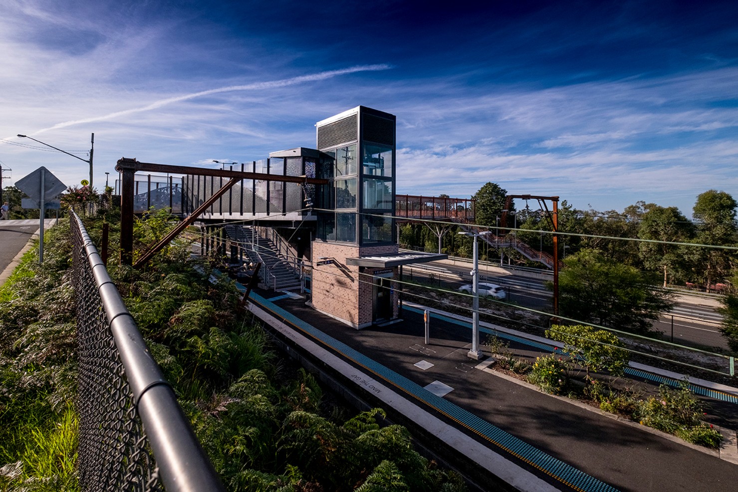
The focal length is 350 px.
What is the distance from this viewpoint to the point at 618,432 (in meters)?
8.92

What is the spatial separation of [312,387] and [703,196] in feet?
121

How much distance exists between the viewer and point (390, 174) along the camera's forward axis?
1712 centimetres

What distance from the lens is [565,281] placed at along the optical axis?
59.2 ft

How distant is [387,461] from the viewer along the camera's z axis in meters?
4.15

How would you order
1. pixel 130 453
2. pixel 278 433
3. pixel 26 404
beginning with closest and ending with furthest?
pixel 130 453 → pixel 26 404 → pixel 278 433

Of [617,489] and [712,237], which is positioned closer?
[617,489]

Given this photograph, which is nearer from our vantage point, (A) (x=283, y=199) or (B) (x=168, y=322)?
(B) (x=168, y=322)

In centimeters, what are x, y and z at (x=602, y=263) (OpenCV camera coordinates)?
(1165, 88, 1761)

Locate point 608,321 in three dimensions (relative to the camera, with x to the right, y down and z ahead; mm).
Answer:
(11522, 3637, 16984)

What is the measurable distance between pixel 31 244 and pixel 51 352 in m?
12.8

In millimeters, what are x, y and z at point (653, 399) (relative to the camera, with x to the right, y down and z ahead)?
(7653, 4142, 9500)

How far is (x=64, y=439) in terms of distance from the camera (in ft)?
9.38

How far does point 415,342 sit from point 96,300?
13658 mm

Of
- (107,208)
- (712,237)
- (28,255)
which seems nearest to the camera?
(28,255)

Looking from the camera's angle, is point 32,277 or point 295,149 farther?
point 295,149

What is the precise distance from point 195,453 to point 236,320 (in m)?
7.93

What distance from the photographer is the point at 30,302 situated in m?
5.37

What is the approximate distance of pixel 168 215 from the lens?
1258 centimetres

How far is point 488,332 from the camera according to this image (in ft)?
52.4

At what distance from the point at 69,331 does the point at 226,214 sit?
19.6 meters

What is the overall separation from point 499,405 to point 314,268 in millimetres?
11158

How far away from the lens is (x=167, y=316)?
19.0 feet
